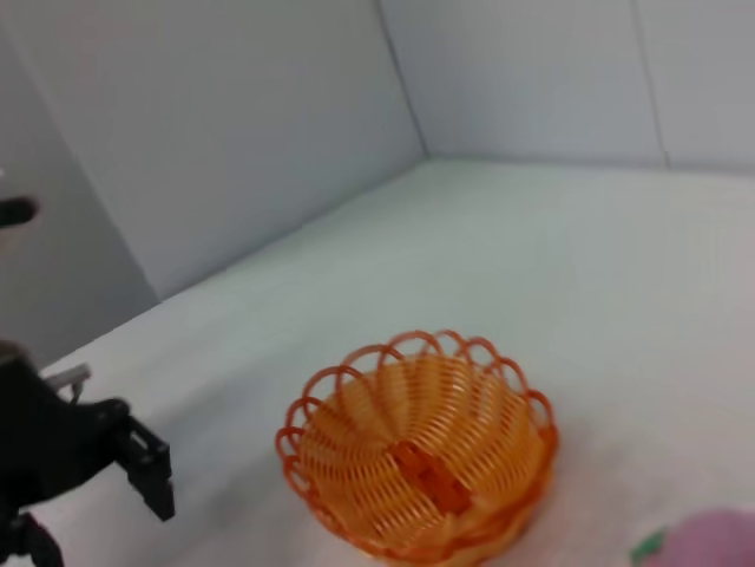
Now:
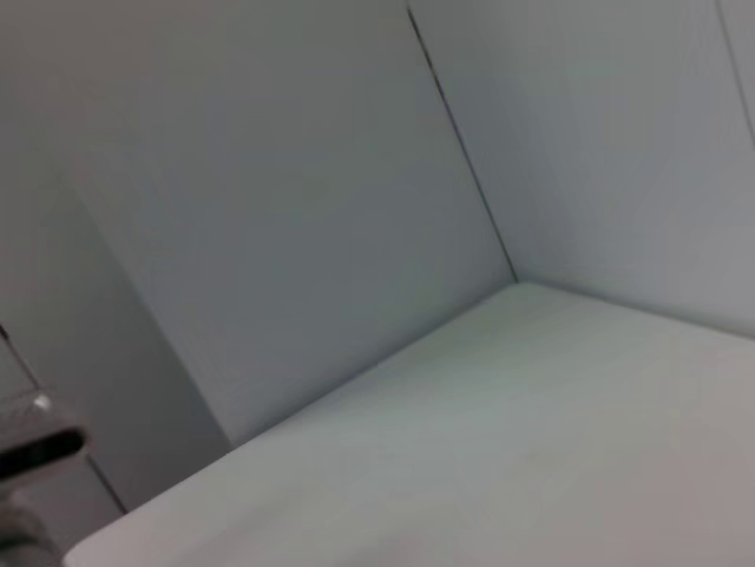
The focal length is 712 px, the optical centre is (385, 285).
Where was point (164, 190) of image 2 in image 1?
[91, 46]
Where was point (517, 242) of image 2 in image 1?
[426, 118]
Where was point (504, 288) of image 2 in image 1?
[414, 165]
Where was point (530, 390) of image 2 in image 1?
[433, 224]
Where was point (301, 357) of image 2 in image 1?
[226, 219]
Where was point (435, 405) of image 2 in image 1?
[351, 246]
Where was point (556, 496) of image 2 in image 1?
[451, 282]
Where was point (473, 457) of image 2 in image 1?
[383, 271]
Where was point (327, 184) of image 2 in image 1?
[249, 53]
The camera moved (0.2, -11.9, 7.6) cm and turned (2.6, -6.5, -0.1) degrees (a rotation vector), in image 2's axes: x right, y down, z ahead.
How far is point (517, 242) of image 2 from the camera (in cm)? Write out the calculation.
Match in image 1: (426, 118)
Lens distortion: small
With the camera's turn undone = (426, 118) rotated by (-2.6, 6.5, 0.1) degrees = (507, 150)
Disparity in y = 150 - 242 = -92 px
Pixels from centre = 150 - 285 = -135 px
Depth = (focal length * move down - pixels from centre * move ahead) / disparity = (712 * (-11.9) - (-135) * 7.6) / (-92) = (-8472.8 - (-1026)) / (-92) = -7446.8 / (-92) = 80.9 cm
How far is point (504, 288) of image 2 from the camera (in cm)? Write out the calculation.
Match in image 1: (414, 165)
Lens distortion: small
With the camera's turn undone = (414, 165) rotated by (-2.6, 6.5, 0.1) degrees = (495, 197)
Disparity in y = 197 - 288 = -91 px
Pixels from centre = 197 - 285 = -88 px
Depth = (focal length * move down - pixels from centre * move ahead) / disparity = (712 * (-11.9) - (-88) * 7.6) / (-91) = (-8472.8 - (-668.8)) / (-91) = -7804 / (-91) = 85.8 cm
